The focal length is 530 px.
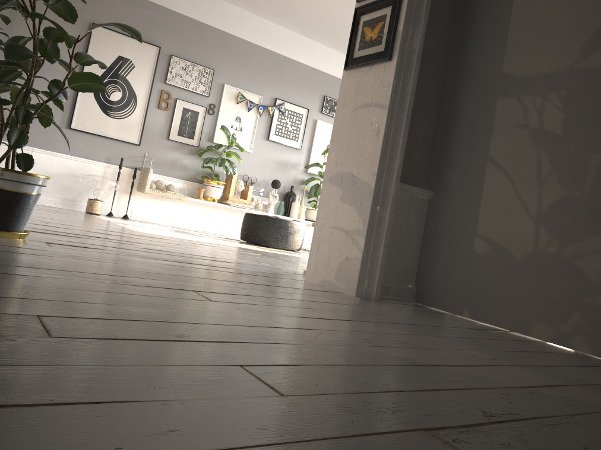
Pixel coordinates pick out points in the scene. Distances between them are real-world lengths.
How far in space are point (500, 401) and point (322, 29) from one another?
6.66 meters

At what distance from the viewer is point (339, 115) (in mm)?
2839

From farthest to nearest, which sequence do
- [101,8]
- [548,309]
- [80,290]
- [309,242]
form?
[309,242], [101,8], [548,309], [80,290]

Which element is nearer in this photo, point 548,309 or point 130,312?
point 130,312

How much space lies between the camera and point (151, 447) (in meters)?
0.62

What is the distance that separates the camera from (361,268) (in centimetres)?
253

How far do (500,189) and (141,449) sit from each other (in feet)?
7.27

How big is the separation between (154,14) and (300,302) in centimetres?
534

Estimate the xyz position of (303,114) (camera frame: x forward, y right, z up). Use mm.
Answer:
(7534, 39, 1602)

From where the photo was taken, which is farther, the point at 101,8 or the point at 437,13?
the point at 101,8

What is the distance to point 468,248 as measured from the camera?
257cm

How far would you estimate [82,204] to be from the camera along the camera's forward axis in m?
5.97

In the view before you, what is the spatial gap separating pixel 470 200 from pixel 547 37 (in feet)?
2.75

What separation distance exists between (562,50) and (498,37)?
373 millimetres

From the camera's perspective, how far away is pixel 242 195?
23.0 feet

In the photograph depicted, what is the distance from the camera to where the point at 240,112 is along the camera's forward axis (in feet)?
22.8

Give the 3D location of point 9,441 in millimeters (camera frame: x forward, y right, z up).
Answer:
(572, -308, -229)

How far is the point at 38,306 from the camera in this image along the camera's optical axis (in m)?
1.18

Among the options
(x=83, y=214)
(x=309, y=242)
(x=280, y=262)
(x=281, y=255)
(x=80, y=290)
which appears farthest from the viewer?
(x=309, y=242)

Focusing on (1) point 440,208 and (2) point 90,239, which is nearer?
(1) point 440,208

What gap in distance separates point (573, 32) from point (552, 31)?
106 mm

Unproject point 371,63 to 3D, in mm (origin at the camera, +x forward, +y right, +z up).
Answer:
(2663, 366, 833)

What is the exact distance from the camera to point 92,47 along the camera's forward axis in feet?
19.1
